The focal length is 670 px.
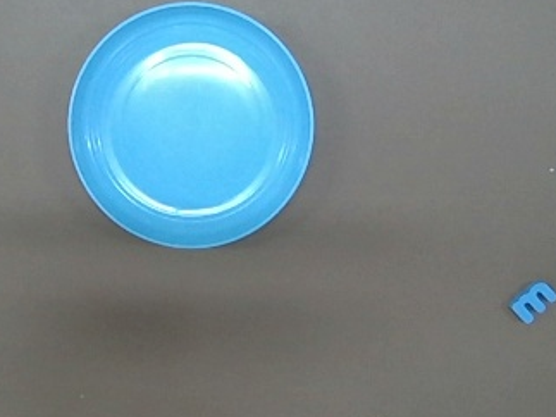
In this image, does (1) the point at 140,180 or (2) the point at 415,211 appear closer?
(1) the point at 140,180

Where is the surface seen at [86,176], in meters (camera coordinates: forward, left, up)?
(0.529, 0.156, 0.026)

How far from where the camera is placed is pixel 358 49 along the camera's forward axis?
55.9cm

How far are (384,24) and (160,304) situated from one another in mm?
302

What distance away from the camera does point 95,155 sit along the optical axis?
20.97 inches

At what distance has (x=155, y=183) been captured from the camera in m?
0.550

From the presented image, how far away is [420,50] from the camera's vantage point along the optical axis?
0.566 meters

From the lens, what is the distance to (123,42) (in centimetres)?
52.0

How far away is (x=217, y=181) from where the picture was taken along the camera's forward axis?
1.828 ft

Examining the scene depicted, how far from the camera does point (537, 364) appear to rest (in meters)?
0.631

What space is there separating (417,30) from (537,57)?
0.105 meters

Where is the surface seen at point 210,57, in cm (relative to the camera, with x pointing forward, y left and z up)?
(53.8, 5.5, 12.3)

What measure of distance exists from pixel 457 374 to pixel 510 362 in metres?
0.049

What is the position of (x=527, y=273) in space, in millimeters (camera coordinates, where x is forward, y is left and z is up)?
(613, -216, -56)

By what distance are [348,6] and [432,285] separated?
251mm

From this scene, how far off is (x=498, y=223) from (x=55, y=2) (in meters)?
0.418

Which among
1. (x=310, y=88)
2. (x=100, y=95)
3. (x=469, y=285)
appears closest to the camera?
(x=100, y=95)

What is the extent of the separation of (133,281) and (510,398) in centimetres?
35.6

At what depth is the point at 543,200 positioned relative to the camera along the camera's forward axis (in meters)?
0.603

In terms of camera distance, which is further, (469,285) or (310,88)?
(469,285)

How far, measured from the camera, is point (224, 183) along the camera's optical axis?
558mm

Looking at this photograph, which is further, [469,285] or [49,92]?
[469,285]

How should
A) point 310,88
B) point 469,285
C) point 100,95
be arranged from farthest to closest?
point 469,285, point 310,88, point 100,95
